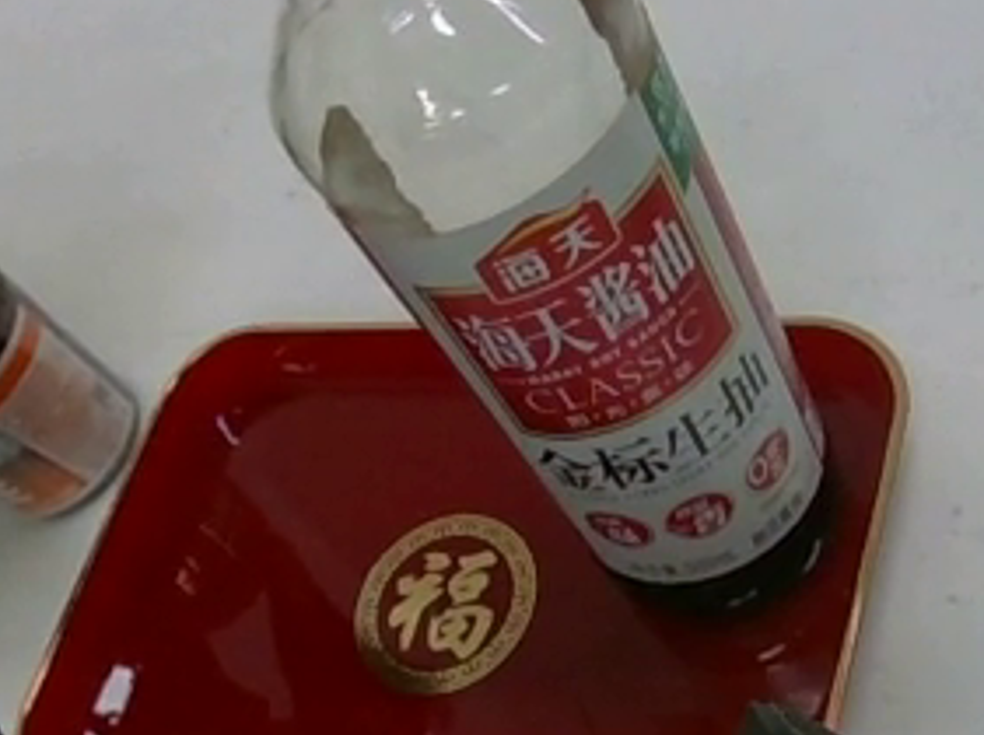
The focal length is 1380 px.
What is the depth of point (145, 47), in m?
0.606
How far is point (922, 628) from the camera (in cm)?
32.0
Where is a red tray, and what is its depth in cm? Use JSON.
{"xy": [225, 708], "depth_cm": 40.2}
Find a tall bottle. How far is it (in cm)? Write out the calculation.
Position in the image: (474, 99)
Edges: (332, 202), (663, 59)
Apparent size = √((663 − 332)² + (202 − 59)²) = 361 px
Actual size ≈ 6.0 cm
Depth = focal length × actual size / apparent size = 1380 × 6.0 / 361 = 22.9 cm
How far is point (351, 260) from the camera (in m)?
0.474
